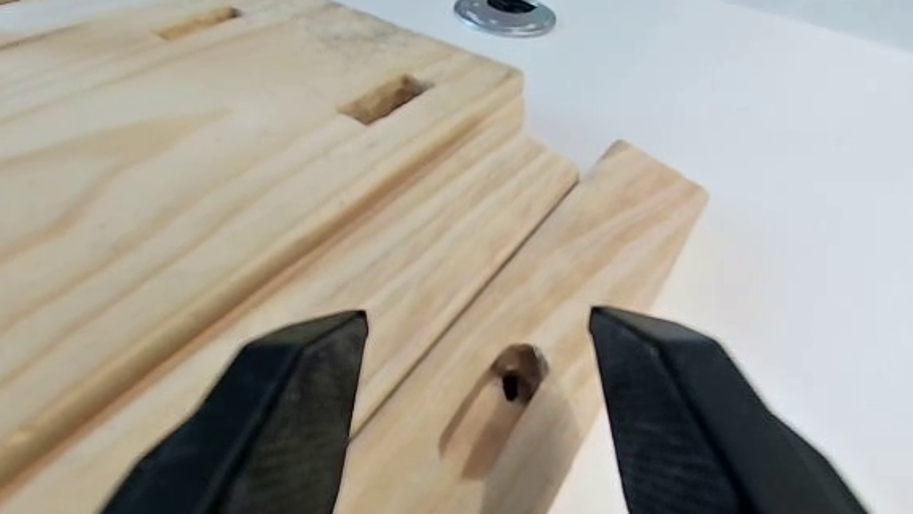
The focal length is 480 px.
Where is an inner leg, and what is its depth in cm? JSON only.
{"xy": [422, 244], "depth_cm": 12.5}
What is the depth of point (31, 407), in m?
0.083
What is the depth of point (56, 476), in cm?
8.0
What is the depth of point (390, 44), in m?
0.187
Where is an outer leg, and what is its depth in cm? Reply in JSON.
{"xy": [598, 266], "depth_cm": 13.0}
